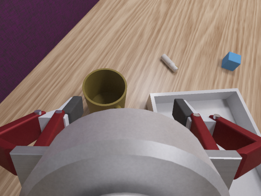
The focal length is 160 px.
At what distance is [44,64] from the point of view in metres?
0.35

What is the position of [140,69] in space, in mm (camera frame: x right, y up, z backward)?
(24, 64, -363)

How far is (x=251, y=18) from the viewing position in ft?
1.64

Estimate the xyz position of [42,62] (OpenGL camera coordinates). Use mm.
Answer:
(-192, 76, -348)

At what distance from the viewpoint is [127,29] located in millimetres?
422

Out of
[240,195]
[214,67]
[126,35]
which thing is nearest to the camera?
[240,195]

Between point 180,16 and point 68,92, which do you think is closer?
point 68,92

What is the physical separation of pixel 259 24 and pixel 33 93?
0.65 meters

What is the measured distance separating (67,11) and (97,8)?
161 millimetres

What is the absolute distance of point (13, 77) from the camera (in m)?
0.45

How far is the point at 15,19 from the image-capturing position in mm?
390

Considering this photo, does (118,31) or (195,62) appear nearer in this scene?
(195,62)

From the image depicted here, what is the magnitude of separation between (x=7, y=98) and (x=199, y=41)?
463 mm

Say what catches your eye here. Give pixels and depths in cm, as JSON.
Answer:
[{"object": "mug", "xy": [104, 90], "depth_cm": 31.5}, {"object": "block", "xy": [231, 61], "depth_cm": 36.5}, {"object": "battery", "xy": [169, 62], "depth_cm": 36.3}]

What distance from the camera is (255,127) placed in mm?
280

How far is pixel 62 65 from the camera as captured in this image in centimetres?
35.0

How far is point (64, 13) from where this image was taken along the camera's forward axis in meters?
0.54

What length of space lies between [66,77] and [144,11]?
11.92 inches
